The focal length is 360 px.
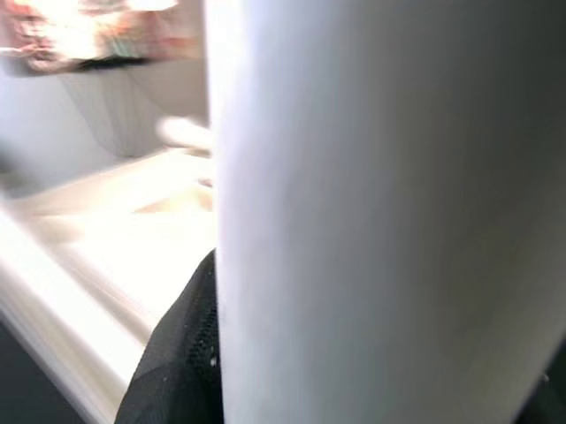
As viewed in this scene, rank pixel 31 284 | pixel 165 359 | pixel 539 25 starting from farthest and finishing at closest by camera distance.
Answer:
1. pixel 31 284
2. pixel 165 359
3. pixel 539 25

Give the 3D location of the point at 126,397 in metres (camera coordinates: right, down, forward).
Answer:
(-0.026, 0.030, 0.058)

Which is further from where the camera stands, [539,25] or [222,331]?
[222,331]

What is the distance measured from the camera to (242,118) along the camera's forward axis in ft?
0.17

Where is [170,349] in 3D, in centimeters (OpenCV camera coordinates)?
(-2.0, 2.4, 6.2)

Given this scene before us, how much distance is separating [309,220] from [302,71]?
0.02 meters

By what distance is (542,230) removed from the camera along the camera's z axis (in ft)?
0.16

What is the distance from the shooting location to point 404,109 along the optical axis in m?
0.04

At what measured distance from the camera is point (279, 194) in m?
0.05

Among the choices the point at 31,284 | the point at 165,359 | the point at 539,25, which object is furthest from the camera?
the point at 31,284

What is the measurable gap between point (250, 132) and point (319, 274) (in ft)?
0.07

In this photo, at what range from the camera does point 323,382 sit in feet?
0.19

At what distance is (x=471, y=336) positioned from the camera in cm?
5.4

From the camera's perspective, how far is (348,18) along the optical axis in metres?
0.04

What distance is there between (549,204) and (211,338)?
2.22 inches

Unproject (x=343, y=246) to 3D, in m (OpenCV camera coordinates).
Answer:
(0.008, 0.005, 0.050)

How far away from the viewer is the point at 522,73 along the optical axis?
0.04 meters

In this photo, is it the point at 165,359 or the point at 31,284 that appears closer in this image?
the point at 165,359

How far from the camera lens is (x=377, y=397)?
0.06 meters

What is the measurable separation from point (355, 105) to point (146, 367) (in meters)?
0.05

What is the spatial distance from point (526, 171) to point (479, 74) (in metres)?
0.01

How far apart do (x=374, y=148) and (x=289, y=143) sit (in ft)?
0.04
